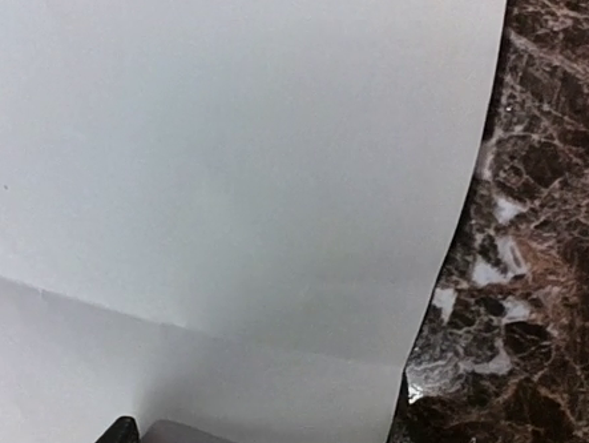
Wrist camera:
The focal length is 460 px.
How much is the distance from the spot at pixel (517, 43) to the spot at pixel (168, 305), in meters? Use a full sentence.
The real-world distance between the spot at pixel (517, 43) and the spot at pixel (168, 305) is approximately 0.091 meters.
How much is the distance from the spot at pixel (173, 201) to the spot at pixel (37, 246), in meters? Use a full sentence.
The real-world distance between the spot at pixel (173, 201) and the spot at pixel (37, 246) is approximately 0.037 meters.
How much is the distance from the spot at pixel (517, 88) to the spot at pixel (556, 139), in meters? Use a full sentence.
The real-world distance between the spot at pixel (517, 88) and the spot at pixel (556, 139) is approximately 0.013 meters.
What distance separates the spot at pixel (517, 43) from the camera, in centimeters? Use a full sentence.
Measured from the camera, the spot at pixel (517, 43) is 7.9 centimeters away.
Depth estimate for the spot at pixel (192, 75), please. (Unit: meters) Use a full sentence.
From where the picture was taken, the spot at pixel (192, 75) is about 0.093 meters away.
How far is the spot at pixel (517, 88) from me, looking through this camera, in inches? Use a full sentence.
In camera coordinates, the spot at pixel (517, 88) has a depth of 3.2 inches.
